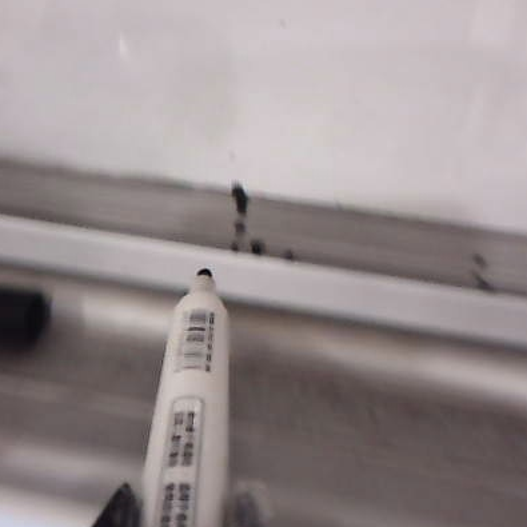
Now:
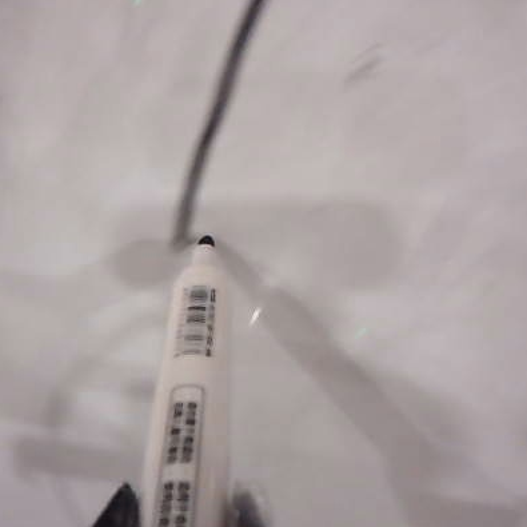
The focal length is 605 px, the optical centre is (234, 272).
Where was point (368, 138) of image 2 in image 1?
out of view
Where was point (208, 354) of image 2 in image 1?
moved
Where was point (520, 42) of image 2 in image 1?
out of view
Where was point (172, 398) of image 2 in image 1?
moved
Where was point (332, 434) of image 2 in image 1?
out of view
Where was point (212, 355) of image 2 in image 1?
moved
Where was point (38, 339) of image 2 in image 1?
out of view
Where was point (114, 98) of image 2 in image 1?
out of view
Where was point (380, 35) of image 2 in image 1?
out of view
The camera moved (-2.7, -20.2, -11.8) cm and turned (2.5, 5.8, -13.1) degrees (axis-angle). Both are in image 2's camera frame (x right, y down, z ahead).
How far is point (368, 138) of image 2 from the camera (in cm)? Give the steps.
In image 1: out of view, so can't triangulate
Depth by eye ≈ 14.9 cm
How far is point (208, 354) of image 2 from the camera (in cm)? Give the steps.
In image 1: it moved, so can't triangulate
Depth by eye ≈ 12.5 cm
